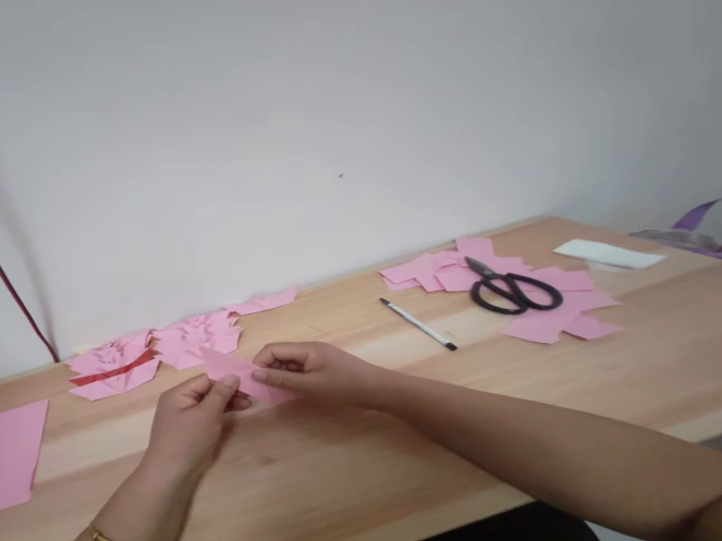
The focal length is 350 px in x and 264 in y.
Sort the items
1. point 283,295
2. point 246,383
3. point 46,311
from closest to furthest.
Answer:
1. point 246,383
2. point 46,311
3. point 283,295

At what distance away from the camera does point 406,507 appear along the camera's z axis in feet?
0.889

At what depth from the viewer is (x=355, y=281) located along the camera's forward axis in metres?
0.562

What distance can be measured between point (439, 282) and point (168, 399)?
0.422m

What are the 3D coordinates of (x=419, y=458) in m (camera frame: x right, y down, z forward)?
(0.053, 0.218, 0.308)

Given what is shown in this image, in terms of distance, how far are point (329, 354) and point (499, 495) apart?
18.9 centimetres

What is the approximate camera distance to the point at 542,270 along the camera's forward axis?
57.6 cm

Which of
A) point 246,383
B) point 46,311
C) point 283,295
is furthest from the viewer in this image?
point 283,295

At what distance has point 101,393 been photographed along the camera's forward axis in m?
0.335

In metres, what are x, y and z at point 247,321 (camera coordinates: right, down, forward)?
(-0.156, 0.093, 0.475)

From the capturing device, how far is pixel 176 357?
39.2 centimetres

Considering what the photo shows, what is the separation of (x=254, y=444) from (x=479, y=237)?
1.793ft

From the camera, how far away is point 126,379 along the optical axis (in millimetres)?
349

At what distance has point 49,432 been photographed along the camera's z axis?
0.282 m

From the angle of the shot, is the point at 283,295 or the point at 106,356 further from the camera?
the point at 283,295

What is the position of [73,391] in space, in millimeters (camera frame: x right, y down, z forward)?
(-359, 201, 334)

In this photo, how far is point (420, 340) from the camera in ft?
1.473

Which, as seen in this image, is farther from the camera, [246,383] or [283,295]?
[283,295]

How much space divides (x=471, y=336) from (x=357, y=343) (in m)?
0.126

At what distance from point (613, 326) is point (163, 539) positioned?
51.3cm

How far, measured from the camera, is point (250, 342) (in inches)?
16.83

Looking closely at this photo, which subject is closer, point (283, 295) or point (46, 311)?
point (46, 311)

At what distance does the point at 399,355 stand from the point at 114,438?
348mm
